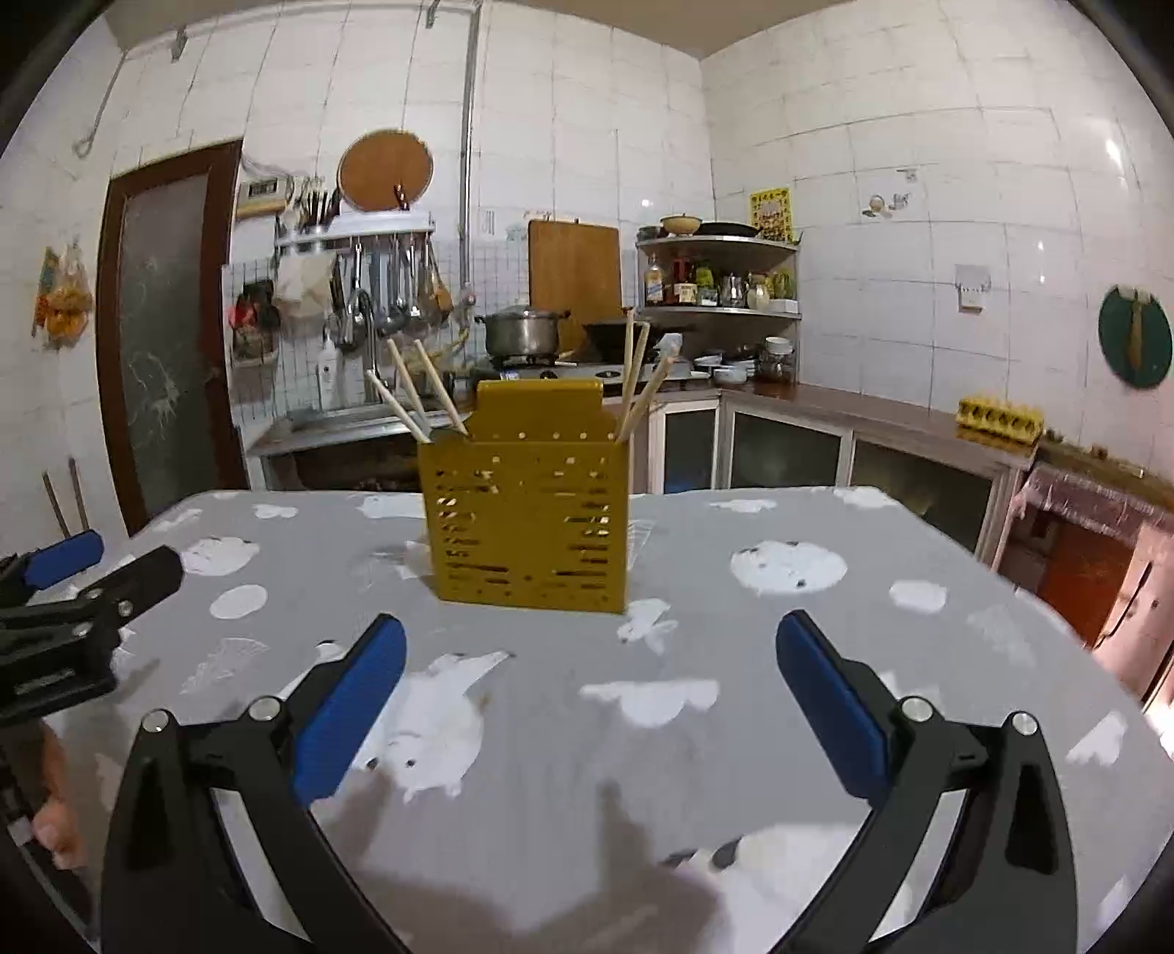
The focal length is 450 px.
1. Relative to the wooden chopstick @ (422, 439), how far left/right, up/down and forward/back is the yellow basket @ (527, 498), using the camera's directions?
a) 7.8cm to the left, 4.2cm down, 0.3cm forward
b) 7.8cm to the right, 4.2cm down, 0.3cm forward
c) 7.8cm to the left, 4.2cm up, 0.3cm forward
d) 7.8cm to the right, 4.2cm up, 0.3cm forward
b) 7.8cm to the right, 4.2cm down, 0.3cm forward
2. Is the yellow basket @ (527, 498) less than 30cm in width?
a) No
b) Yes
b) Yes
